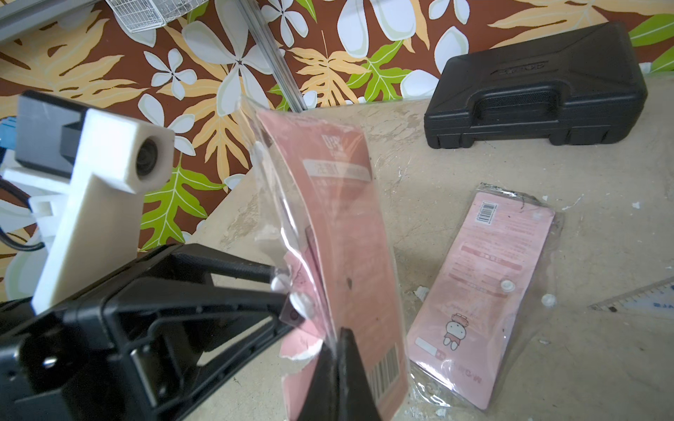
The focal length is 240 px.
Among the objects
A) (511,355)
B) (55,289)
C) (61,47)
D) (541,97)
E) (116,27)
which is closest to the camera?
(55,289)

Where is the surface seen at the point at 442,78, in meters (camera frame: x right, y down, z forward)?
(0.190, -0.217, 0.421)

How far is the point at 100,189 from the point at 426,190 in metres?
0.357

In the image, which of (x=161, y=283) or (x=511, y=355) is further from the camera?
(x=511, y=355)

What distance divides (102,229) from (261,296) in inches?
3.17

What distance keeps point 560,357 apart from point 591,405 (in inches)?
1.18

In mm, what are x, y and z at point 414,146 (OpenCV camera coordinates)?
(146, -109, 437)

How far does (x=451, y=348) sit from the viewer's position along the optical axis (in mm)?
224

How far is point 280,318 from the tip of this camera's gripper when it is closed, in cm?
3.5

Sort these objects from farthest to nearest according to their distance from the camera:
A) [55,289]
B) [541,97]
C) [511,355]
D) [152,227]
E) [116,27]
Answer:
[152,227] > [116,27] > [541,97] > [511,355] > [55,289]

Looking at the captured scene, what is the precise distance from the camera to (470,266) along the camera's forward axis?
264mm

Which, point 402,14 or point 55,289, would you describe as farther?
point 402,14

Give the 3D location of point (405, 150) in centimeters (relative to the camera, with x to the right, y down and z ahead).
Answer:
(13.0, -10.3, 44.0)

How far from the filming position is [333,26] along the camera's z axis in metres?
0.560

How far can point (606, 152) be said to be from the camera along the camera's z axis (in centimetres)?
28.9

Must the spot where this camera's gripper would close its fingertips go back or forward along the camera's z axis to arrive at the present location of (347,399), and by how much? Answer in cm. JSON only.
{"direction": "back", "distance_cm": 3.3}

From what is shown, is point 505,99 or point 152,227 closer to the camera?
point 505,99

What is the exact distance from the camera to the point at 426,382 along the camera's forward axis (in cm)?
22.4

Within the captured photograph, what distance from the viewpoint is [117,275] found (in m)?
0.120

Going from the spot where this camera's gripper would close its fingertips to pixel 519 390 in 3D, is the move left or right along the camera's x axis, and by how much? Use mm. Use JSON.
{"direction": "right", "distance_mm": 153}

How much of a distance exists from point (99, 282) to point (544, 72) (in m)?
0.497

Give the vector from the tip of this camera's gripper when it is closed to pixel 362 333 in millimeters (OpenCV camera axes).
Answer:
(10, -4, 0)

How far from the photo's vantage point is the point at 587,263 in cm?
23.0

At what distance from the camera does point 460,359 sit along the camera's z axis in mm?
218

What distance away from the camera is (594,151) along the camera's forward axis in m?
0.294

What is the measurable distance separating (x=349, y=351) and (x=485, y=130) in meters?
0.370

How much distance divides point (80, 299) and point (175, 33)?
2.073 feet
